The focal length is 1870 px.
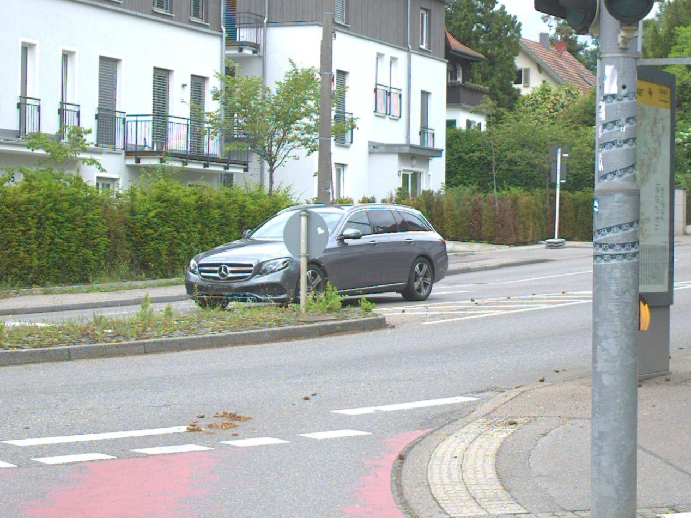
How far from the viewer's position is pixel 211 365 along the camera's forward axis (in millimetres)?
17481

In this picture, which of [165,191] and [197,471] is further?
[165,191]

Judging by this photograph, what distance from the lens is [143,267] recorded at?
35.6 m

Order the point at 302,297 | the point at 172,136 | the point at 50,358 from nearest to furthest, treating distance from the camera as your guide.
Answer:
the point at 50,358
the point at 302,297
the point at 172,136

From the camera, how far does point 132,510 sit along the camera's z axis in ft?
31.1

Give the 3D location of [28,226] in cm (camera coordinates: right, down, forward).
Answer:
(-562, -58, 3304)

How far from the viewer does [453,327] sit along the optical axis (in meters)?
23.0

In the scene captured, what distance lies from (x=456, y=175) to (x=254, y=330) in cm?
4991

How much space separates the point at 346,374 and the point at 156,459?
5.56 m

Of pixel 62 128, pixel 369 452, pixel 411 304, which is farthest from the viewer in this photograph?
pixel 62 128

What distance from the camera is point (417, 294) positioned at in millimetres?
29631

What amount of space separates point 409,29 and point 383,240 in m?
39.1

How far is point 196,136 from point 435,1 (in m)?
18.5

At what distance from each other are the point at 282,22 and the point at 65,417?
47.1 metres

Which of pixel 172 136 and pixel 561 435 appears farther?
pixel 172 136

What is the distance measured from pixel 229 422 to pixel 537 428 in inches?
84.8

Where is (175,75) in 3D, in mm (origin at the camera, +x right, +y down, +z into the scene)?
(-4640, -4968, 50816)

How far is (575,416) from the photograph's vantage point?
13.4 meters

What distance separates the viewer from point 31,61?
144 ft

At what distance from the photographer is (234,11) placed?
53.7 m

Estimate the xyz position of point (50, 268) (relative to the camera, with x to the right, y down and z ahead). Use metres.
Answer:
(-5.26, 0.16, 33.32)

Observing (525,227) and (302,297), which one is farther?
(525,227)

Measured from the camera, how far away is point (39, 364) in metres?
17.2
